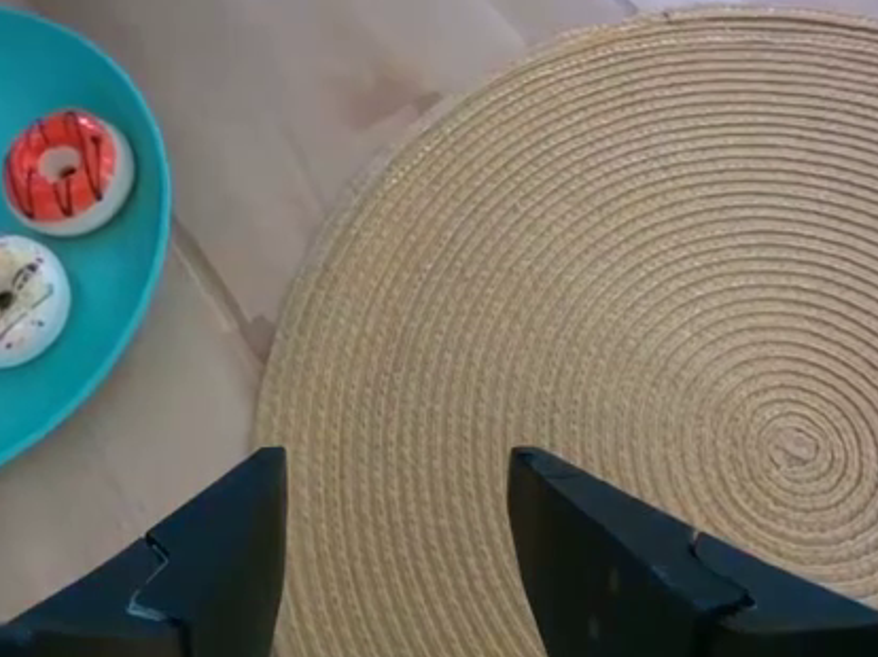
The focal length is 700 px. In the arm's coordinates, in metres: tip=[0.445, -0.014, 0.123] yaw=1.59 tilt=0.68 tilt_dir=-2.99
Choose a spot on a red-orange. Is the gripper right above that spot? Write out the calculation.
Red-orange: pixel (68, 170)
Where the gripper would land: (421, 545)
Error right in the picture ≈ -0.125 m
Error up in the picture ≈ 0.133 m
Picture right, in the arm's axes = (cos(yaw), sin(yaw)) = (cos(1.59), sin(1.59)) = (-0.019, 1.000)
Picture up, in the arm's axes = (-sin(yaw), cos(yaw)) = (-1.000, -0.019)
Move = error right × picture right + error up × picture up = -0.125 × (-0.019, 1.000) + 0.133 × (-1.000, -0.019) = (-0.131, -0.128) m
Target = tip + move = (0.445, -0.014) + (-0.131, -0.128) = (0.314, -0.142) m
Length of the move = √((-0.131)² + (-0.128)²) = 0.183 m
Lined up (within 0.02 m)? 0.183 ≥ 0.02, so no
